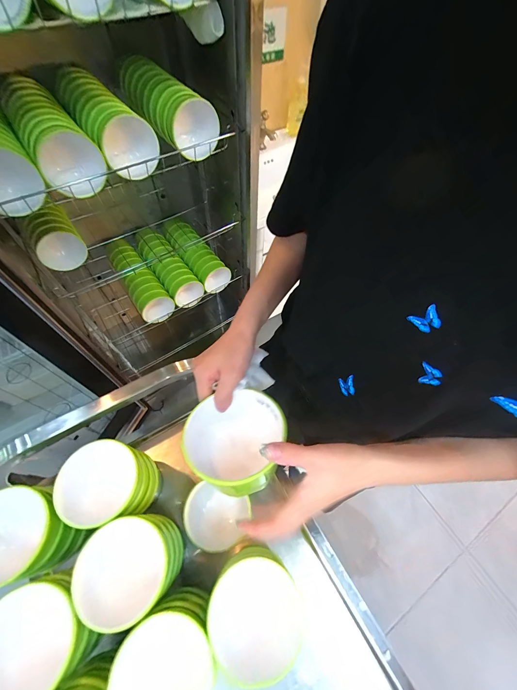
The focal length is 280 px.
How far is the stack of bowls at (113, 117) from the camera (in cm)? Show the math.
Edge pixels: (65, 65), (149, 176)
Actual span ≈ 30.6 cm
Span in pixels = sqrt((149 - 65)^2 + (176 - 65)^2) = 139 px
Distance = focal length * actual span / span in pixels = 280 * 30.6 / 139 = 61.6 cm
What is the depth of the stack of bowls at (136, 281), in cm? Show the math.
Edge pixels: (113, 240), (164, 320)
Actual span ≈ 33.2 cm
Span in pixels = sqrt((164 - 113)^2 + (320 - 240)^2) = 95 px
Distance = focal length * actual span / span in pixels = 280 * 33.2 / 95 = 97.9 cm
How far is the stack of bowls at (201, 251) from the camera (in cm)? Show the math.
Edge pixels: (170, 219), (223, 289)
Actual span ≈ 32.3 cm
Span in pixels = sqrt((223 - 170)^2 + (289 - 219)^2) = 88 px
Distance = focal length * actual span / span in pixels = 280 * 32.3 / 88 = 102.8 cm
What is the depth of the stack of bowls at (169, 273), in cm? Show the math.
Edge pixels: (142, 229), (196, 304)
Actual span ≈ 32.8 cm
Span in pixels = sqrt((196 - 142)^2 + (304 - 229)^2) = 92 px
Distance = focal length * actual span / span in pixels = 280 * 32.8 / 92 = 99.8 cm
